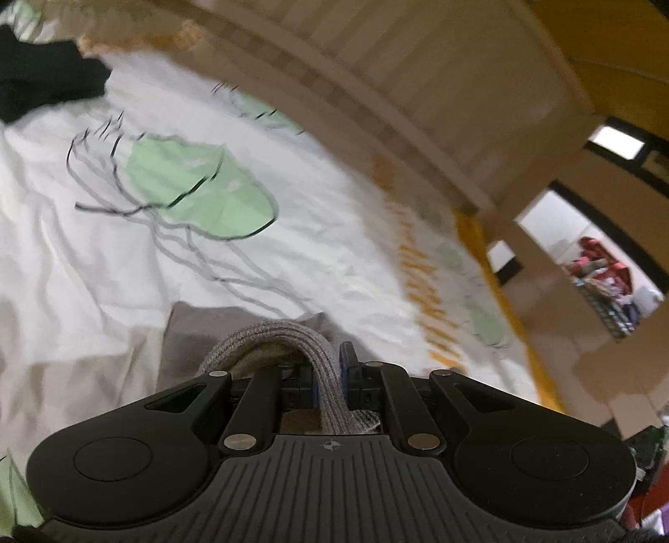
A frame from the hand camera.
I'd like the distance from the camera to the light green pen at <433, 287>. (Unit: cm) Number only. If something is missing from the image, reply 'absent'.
absent

